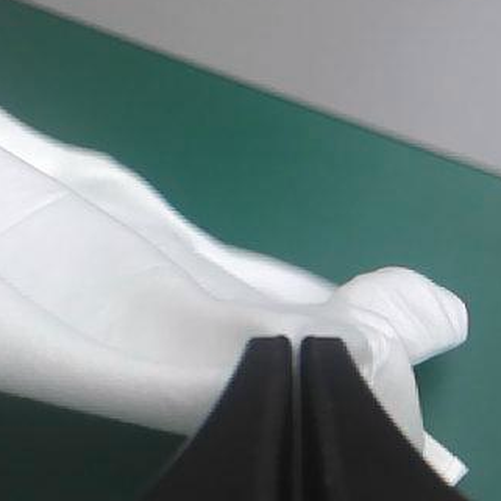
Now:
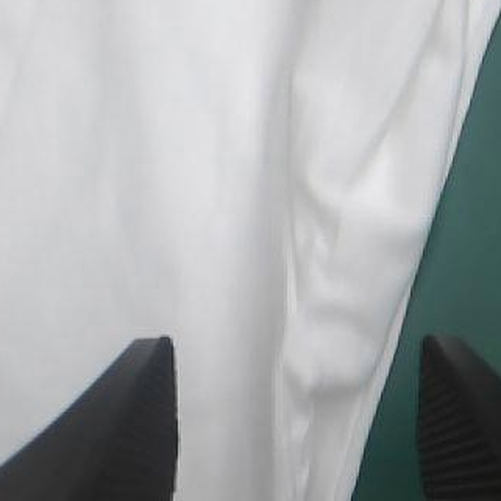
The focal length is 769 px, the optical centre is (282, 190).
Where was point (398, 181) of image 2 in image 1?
out of view
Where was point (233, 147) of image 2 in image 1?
out of view
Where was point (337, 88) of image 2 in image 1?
out of view
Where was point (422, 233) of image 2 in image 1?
out of view
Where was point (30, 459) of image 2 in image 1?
on the gripper
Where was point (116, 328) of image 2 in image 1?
out of view
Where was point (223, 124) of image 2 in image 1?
out of view
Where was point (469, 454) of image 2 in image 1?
on the gripper
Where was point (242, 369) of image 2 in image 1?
out of view
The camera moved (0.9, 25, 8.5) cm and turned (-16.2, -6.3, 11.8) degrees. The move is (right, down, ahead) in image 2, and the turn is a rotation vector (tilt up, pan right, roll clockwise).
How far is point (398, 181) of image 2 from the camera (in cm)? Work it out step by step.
Match in image 1: out of view, so can't triangulate
Depth by eye ≈ 25.1 cm
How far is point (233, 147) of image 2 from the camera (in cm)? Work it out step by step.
Match in image 1: out of view, so can't triangulate
Depth by eye ≈ 27.6 cm
